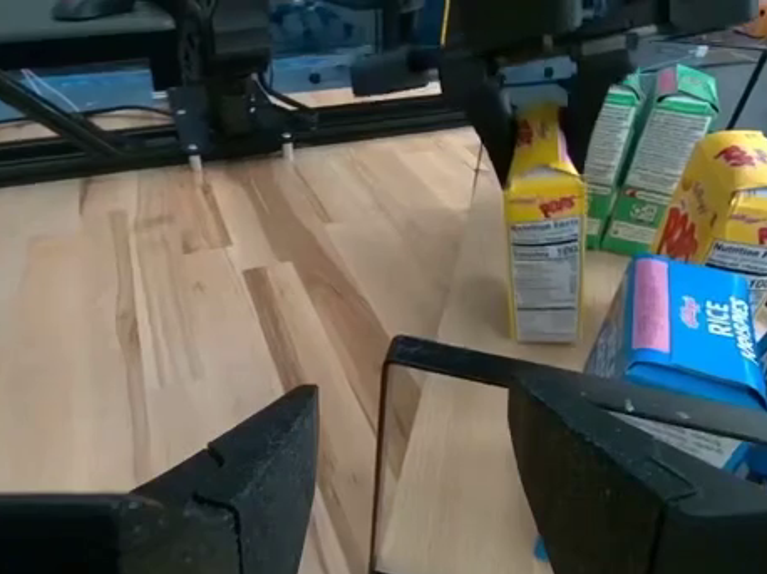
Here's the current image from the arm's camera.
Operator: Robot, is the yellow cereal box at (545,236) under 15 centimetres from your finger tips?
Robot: Nope.
